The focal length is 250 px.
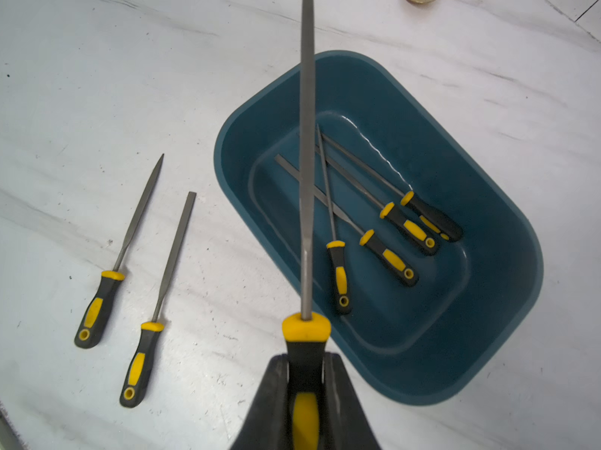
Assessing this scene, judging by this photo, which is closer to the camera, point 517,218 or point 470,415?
point 517,218

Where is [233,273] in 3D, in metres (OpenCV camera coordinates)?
(-0.062, 0.042, 0.238)

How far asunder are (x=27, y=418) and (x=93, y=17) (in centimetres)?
38.1

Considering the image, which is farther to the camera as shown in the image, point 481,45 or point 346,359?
point 481,45

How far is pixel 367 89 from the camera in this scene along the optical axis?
22.9cm

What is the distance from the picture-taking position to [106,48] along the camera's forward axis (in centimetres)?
28.9

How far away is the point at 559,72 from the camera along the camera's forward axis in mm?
299

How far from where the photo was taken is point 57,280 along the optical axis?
0.23 metres

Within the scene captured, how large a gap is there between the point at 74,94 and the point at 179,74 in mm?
110

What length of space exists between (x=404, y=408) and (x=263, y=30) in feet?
1.30

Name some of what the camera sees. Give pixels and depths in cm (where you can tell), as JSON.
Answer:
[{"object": "storage box", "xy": [436, 173], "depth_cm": 23.1}, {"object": "file", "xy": [306, 155]}]

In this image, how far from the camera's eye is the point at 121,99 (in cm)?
27.6

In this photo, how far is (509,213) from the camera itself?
19.5cm

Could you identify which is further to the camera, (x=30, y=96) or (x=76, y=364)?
(x=30, y=96)

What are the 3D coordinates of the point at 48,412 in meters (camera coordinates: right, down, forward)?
(-0.206, 0.144, 0.212)

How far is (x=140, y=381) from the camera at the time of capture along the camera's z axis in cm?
20.6

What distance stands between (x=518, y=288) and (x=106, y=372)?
1.114 ft

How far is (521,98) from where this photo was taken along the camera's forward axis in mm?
289
